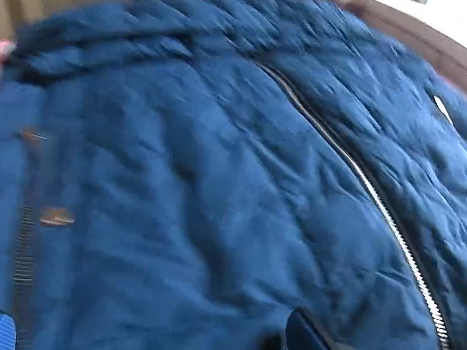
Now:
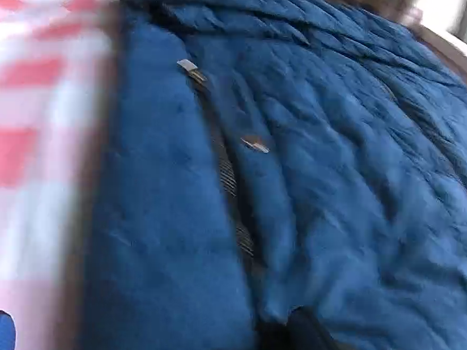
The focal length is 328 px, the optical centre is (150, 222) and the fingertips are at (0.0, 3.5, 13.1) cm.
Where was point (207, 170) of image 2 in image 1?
[1, 260]
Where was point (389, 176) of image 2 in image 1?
[224, 225]
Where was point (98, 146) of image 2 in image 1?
out of view
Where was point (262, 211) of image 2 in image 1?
[37, 304]
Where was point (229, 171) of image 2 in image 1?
[26, 256]
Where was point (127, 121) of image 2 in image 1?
out of view
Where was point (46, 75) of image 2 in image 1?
out of view
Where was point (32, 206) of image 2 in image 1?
out of view
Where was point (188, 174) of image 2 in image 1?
out of view
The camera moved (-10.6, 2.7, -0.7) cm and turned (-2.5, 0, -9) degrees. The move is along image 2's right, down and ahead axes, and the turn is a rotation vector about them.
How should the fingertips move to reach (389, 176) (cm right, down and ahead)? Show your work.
Match in image 1: (224, 225)
Lens distortion: too large to triangulate
Depth by eye ≈ 15.6 cm
Right of the camera ≈ 14.3 cm
Down from the camera ≈ -2.7 cm
From the fingertips = (right, down, depth) − fingertips = (14.3, -2.7, 15.6) − (0.0, 3.5, 13.1) = (14.3, -6.2, 2.5) cm
Between the fingers? no
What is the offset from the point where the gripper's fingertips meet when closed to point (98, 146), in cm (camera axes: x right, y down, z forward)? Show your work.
Match in image 1: out of view, so can't triangulate
Depth by eye ≈ 19.1 cm
Right of the camera ≈ -3.1 cm
Down from the camera ≈ -4.6 cm
From the fingertips = (right, down, depth) − fingertips = (-3.1, -4.6, 19.1) − (0.0, 3.5, 13.1) = (-3.1, -8.1, 6.0) cm
Between the fingers? no
